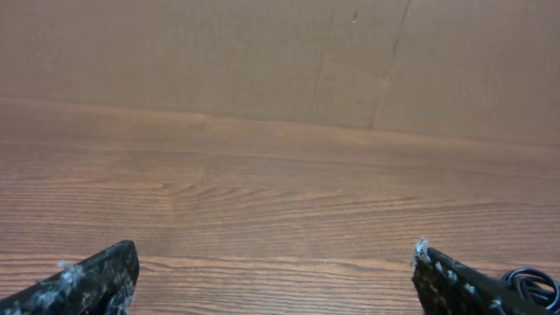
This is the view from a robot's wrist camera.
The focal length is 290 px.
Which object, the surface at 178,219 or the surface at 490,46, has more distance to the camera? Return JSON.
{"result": "surface at 490,46"}
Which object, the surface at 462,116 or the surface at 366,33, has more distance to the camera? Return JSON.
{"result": "surface at 462,116"}
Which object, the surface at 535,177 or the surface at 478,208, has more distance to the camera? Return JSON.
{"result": "surface at 535,177"}
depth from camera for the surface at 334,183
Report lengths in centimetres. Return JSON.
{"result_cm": 44.0}
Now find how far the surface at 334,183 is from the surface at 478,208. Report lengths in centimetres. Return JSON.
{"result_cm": 22.5}
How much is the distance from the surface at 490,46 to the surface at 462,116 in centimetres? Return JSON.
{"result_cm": 15.7}
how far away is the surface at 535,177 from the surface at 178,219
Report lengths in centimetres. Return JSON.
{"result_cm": 66.1}
